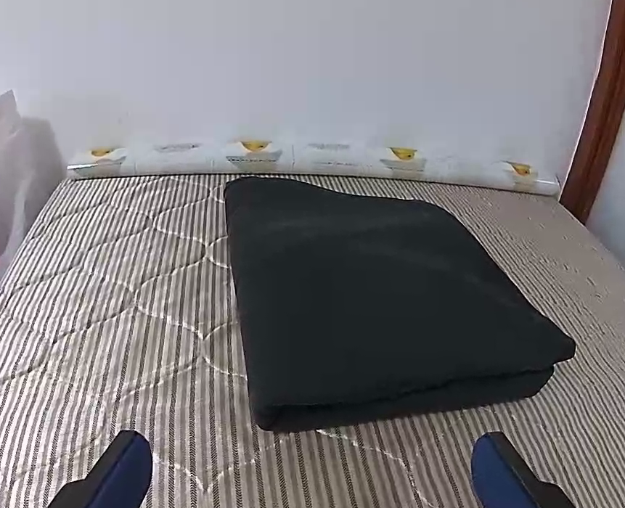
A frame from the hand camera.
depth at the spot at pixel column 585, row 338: 436 mm
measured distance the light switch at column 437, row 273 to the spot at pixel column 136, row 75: not in this picture
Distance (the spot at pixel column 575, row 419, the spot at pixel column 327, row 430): 235 mm
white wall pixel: column 319, row 14
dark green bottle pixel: no dark green bottle visible
